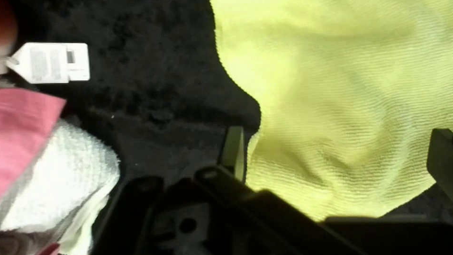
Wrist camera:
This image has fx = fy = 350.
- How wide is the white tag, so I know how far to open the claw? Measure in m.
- 0.033 m
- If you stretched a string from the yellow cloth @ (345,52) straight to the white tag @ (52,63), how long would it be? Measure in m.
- 0.224 m
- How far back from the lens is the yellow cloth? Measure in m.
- 0.211 m
